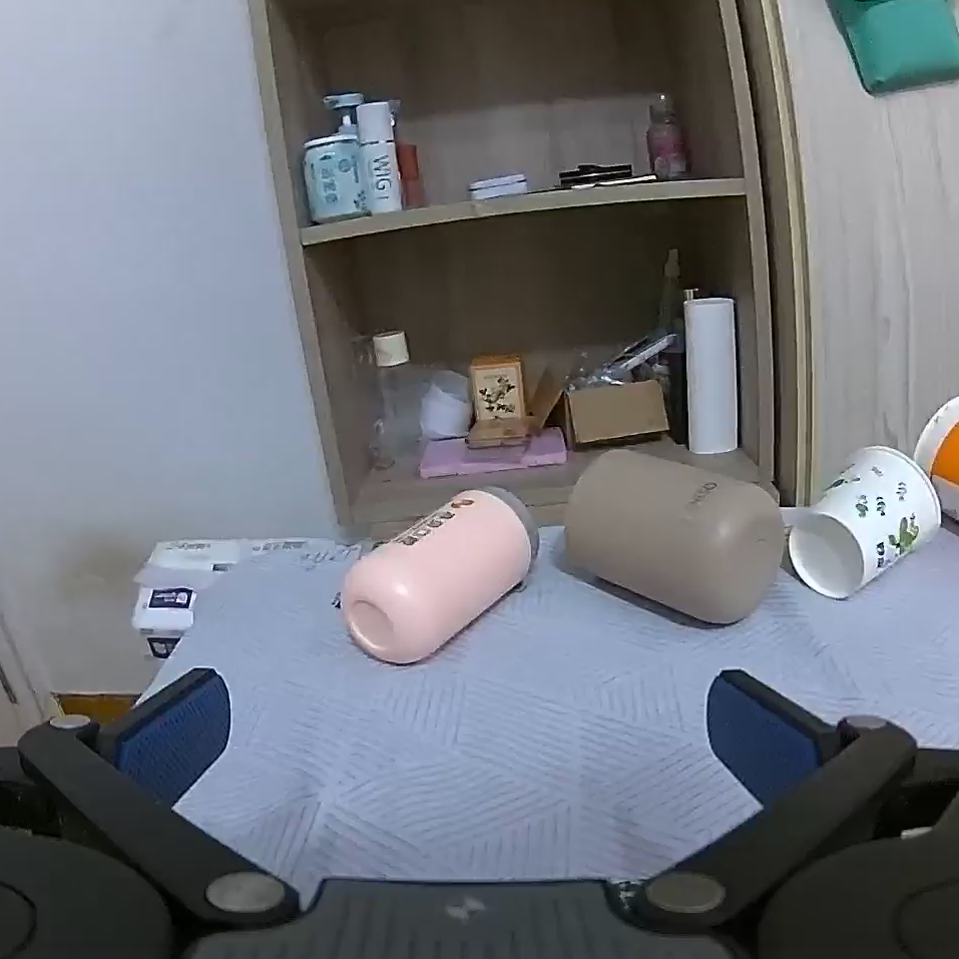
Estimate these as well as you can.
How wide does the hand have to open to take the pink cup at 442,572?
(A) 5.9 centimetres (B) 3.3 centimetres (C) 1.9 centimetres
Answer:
(A)
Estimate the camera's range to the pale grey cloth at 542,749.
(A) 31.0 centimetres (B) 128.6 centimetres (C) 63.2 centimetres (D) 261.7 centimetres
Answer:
(A)
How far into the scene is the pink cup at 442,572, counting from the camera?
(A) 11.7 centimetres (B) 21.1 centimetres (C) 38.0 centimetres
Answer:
(C)
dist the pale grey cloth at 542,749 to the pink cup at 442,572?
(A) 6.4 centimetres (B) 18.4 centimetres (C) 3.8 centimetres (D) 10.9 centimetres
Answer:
(D)
